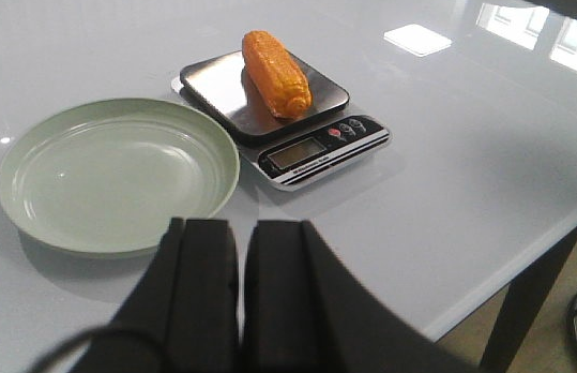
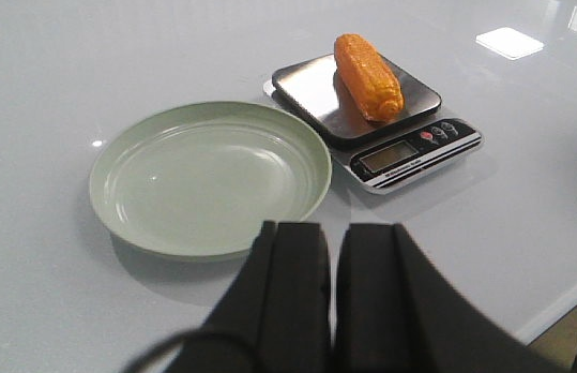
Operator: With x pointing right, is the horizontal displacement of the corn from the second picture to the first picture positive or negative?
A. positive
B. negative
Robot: B
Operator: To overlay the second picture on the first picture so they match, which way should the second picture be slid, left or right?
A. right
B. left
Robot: B
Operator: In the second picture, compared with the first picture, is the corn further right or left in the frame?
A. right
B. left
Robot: A
